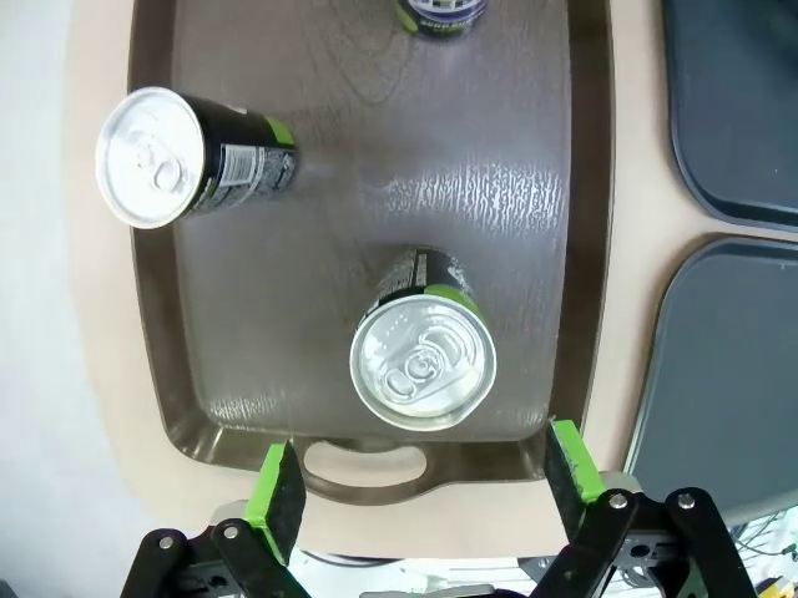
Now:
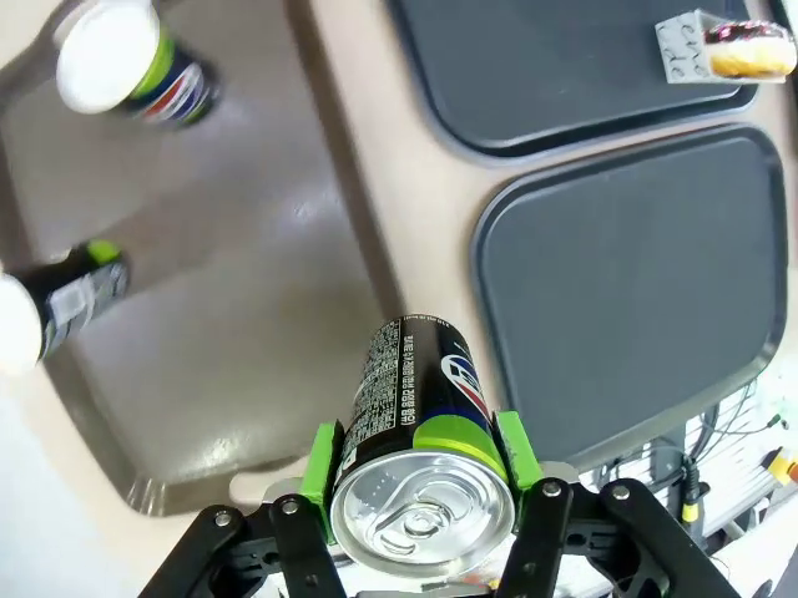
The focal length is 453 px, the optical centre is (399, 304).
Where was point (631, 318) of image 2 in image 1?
[754, 407]
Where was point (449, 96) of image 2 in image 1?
[692, 130]
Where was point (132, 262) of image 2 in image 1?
[302, 162]
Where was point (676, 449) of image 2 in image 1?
hidden
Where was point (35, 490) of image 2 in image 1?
[52, 378]
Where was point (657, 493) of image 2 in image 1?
hidden
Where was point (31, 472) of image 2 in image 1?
[56, 358]
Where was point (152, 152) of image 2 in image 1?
[375, 51]
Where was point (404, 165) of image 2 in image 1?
[634, 178]
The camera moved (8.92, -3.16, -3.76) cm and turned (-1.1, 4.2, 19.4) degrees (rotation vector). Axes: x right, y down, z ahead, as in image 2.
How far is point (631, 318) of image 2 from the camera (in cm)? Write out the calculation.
Match in image 1: (754, 407)
Lens distortion: too large to triangulate
Estimated depth ~ 34.6 cm
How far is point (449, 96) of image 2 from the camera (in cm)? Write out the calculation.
Match in image 1: (692, 130)
Lens distortion: too large to triangulate
Estimated depth ~ 27.9 cm
